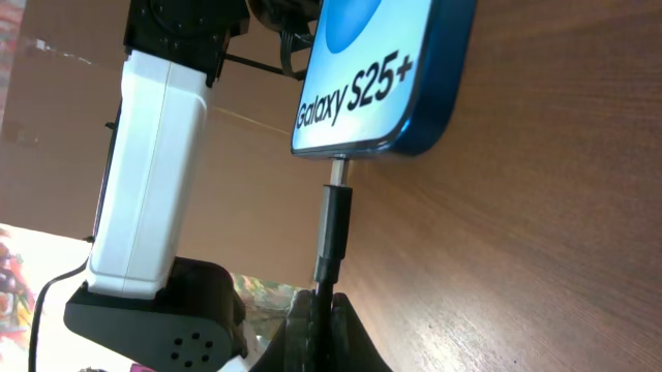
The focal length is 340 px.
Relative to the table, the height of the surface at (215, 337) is 0.300 m.
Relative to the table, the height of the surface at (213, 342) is 0.300 m.
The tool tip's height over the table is 0.300 m.
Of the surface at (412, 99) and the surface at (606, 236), the surface at (606, 236) is lower.
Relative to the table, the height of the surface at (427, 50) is 0.315 m.
